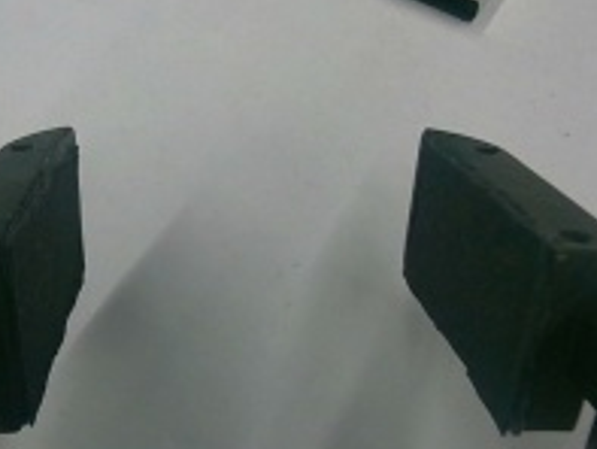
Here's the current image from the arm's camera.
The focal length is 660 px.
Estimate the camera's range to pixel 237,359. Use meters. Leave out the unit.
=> 0.110
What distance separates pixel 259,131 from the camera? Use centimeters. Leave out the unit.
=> 13.1
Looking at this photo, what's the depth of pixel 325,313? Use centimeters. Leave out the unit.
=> 11.5
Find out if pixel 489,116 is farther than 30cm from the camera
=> no
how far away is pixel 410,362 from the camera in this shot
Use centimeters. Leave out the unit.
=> 11.2
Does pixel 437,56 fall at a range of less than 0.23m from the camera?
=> yes
